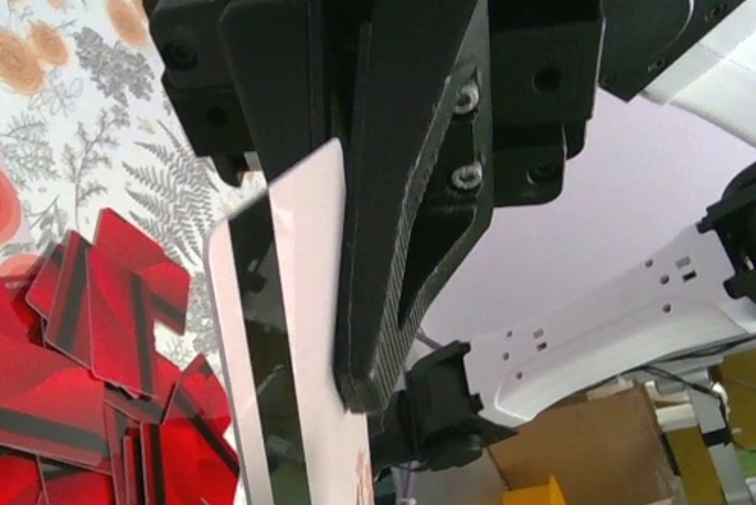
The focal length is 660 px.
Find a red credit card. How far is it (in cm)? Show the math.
Pixel: (23, 397)
Endpoints: (20, 449), (45, 349)
Span in the image = sqrt((45 - 20)^2 + (449 - 349)^2) = 103 px
True span ≈ 5.2 cm
Depth = focal length * true span / span in the image = 660 * 5.2 / 103 = 33.3 cm
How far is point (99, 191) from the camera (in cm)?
42.4
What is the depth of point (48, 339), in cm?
33.7
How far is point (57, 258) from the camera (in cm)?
36.8
